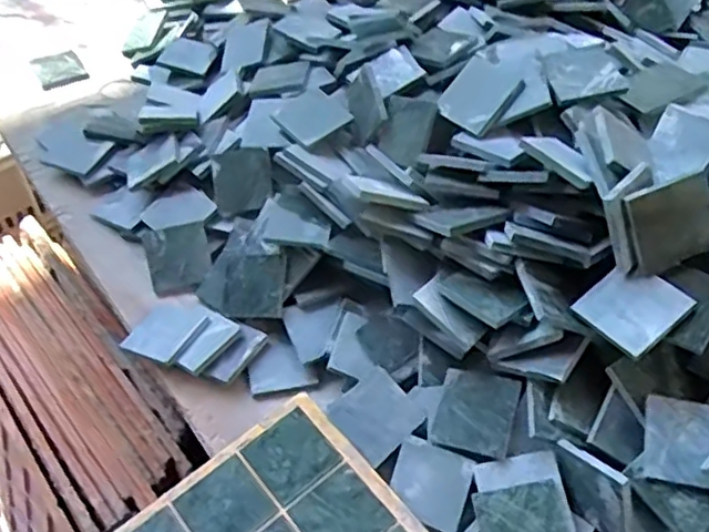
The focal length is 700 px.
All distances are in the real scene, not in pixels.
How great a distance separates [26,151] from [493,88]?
41.8 cm

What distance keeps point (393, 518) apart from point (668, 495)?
16.2cm

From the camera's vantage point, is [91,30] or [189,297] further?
[91,30]

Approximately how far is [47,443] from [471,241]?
0.43 m

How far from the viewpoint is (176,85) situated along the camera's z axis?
0.69 meters

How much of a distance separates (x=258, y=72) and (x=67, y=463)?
15.40 inches

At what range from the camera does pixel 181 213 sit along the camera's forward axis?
1.894ft

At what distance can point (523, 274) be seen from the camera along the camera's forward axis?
43.7cm

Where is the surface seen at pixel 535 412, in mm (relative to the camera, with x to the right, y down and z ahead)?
(112, 91, 435)

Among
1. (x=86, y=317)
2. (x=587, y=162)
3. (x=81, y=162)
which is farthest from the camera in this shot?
(x=86, y=317)

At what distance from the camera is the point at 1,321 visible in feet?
2.23

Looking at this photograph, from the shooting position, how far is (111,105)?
2.251ft

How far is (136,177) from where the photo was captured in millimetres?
586

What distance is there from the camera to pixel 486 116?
488 mm

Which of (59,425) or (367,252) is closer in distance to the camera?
(367,252)

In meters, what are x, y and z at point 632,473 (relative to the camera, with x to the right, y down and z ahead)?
(0.160, 0.120, 0.407)

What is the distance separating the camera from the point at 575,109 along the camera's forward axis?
1.556 ft

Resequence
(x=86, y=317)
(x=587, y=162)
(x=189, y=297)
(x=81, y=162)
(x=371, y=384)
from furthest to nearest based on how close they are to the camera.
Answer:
(x=86, y=317)
(x=81, y=162)
(x=189, y=297)
(x=371, y=384)
(x=587, y=162)

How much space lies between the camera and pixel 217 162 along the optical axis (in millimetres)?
578

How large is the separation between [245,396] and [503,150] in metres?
0.25

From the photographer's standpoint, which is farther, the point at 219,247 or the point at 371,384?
the point at 219,247

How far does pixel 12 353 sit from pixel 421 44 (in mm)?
475

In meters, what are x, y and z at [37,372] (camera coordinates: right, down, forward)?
(-0.299, 0.101, 0.661)
